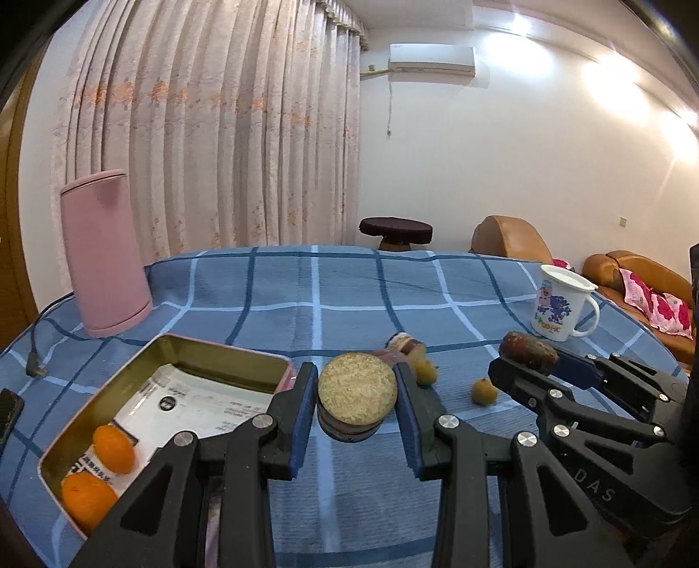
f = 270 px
Find the real distance, not the image one, between the pink tin at (245, 356) and the halved dark fruit at (357, 400).
Options: 144 millimetres | 98 millimetres
144 millimetres
Which one is closer up, the halved dark fruit at (357, 400) or the pink tin at (245, 356)?
Options: the pink tin | the halved dark fruit
the halved dark fruit
Now find how far the spot at pixel (225, 95) is from the spot at pixel (220, 379).
Options: 679 millimetres | 2764 millimetres | 5576 millimetres | 1370 millimetres
1370 millimetres
Which is the more distant of the spot at pixel (455, 321) and the spot at pixel (382, 216)?
Options: the spot at pixel (455, 321) | the spot at pixel (382, 216)
the spot at pixel (382, 216)
